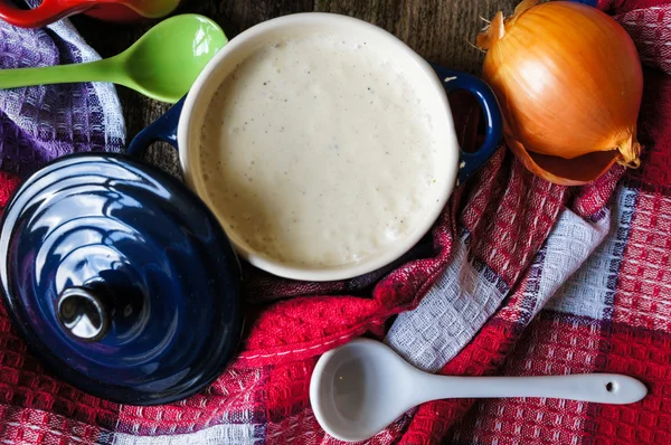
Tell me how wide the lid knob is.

Best guess: 2.2 centimeters.

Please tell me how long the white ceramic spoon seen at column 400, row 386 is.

close to 14.0 centimeters

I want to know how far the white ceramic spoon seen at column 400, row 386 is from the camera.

Estimated at 45.7 centimeters.

